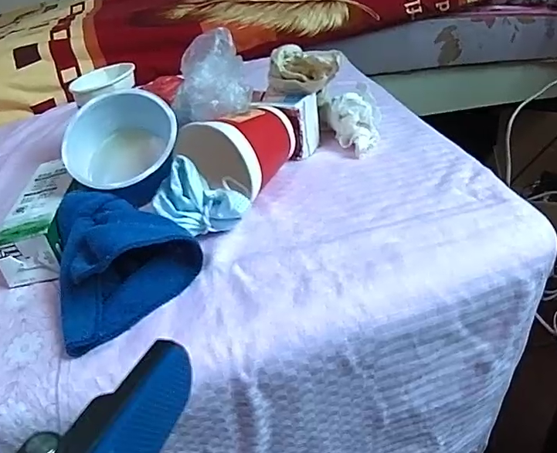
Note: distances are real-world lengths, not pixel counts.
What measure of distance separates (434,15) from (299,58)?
0.525 m

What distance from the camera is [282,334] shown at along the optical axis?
25.2 centimetres

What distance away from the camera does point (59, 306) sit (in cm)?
28.8

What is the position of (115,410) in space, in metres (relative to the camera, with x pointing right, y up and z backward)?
(-0.035, -0.037, -0.089)

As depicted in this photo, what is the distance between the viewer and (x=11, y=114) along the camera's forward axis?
660 mm

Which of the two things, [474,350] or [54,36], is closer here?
[474,350]

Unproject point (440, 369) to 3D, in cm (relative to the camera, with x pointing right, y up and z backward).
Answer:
(10.5, -9.7, -29.2)

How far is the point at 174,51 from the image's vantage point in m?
0.679

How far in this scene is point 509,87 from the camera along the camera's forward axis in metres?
0.902

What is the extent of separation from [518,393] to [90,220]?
657 millimetres

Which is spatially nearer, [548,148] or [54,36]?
[54,36]

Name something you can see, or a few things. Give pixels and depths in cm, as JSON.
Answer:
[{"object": "plastic bag", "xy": [217, 73], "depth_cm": 35.1}, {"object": "red paper cup", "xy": [236, 151], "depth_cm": 31.1}, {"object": "tabletop", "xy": [321, 270], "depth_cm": 28.0}]

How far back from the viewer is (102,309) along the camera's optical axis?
26.5 centimetres

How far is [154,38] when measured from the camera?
67.5cm

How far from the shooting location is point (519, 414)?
606 millimetres

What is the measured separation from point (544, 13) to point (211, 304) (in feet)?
3.074

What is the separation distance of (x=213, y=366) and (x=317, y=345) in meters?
0.058
